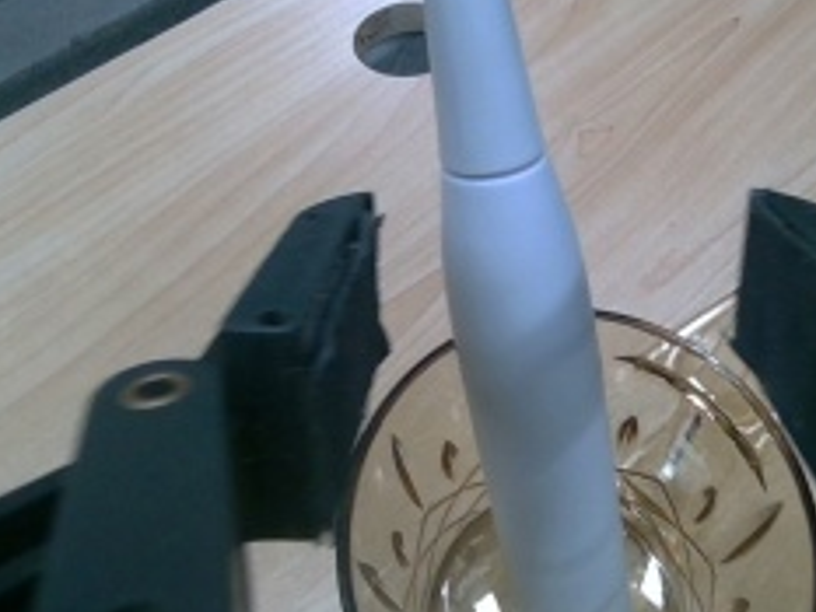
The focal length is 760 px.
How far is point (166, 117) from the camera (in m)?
0.32
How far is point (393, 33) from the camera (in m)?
0.35
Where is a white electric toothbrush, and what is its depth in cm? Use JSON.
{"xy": [513, 250], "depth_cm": 11.0}
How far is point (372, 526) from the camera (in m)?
0.14
